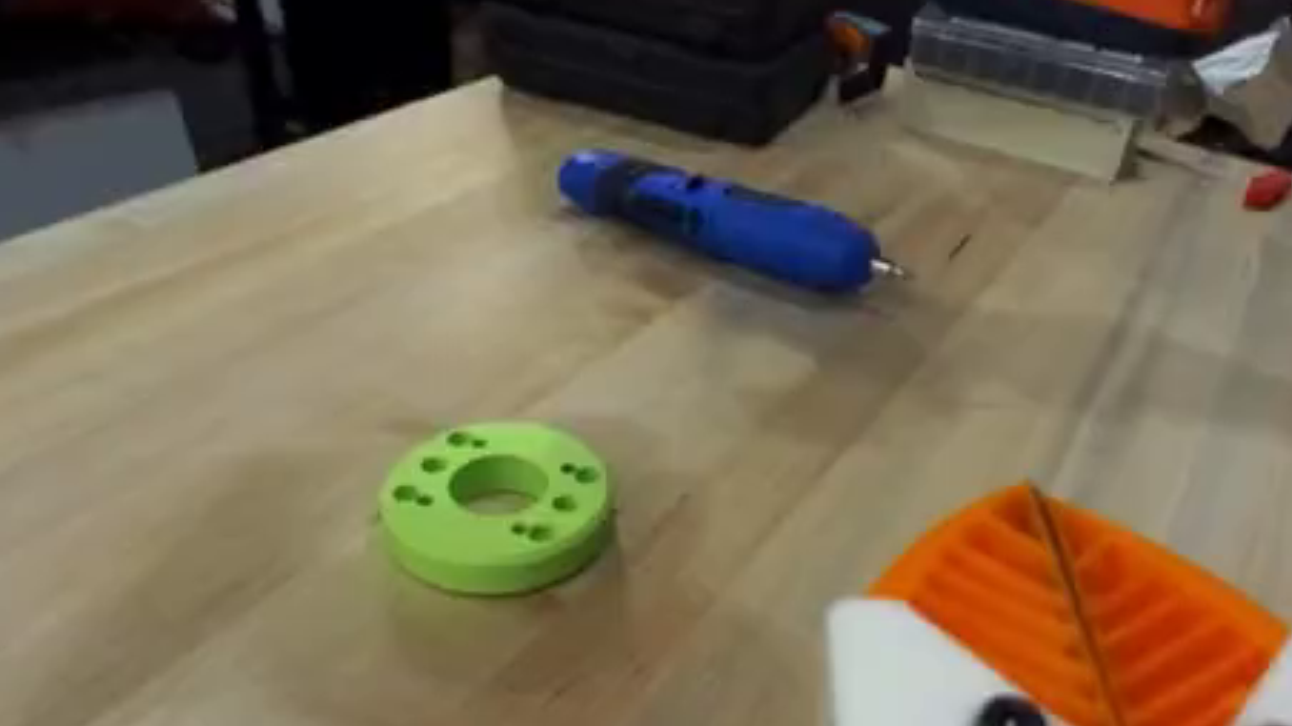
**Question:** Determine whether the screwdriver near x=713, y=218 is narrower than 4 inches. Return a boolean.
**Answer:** True

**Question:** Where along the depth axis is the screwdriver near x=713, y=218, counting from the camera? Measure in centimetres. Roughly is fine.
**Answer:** 61 centimetres.

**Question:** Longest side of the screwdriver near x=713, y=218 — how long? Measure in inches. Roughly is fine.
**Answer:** 8 inches.

